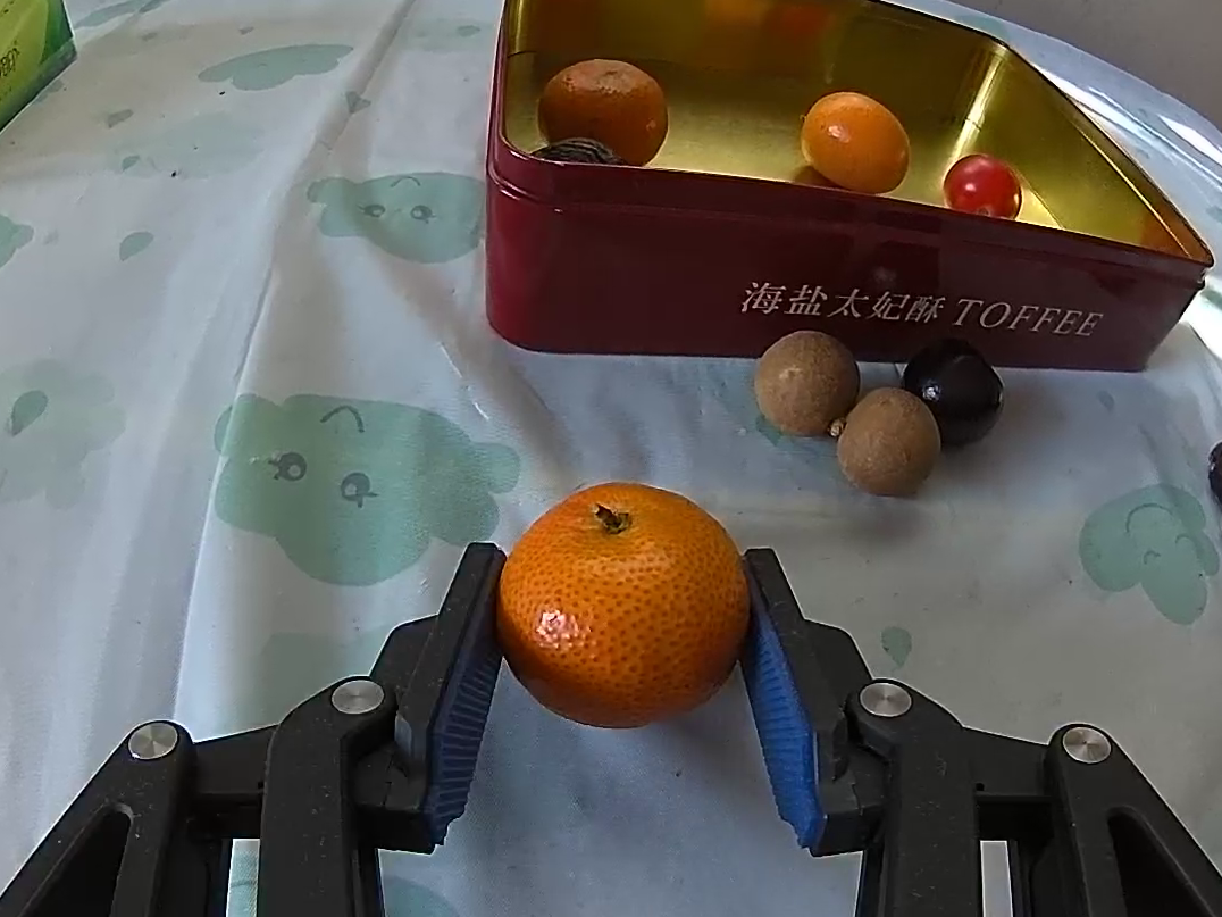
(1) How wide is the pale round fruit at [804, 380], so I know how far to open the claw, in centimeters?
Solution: Around 2.2 cm
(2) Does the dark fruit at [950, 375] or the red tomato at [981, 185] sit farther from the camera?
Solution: The red tomato
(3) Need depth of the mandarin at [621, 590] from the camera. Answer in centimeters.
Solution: Around 9.4 cm
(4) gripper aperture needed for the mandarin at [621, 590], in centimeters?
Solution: Around 3.7 cm
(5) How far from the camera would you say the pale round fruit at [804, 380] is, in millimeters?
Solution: Around 147 mm
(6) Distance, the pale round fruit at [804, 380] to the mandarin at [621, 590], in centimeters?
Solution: Around 7.3 cm
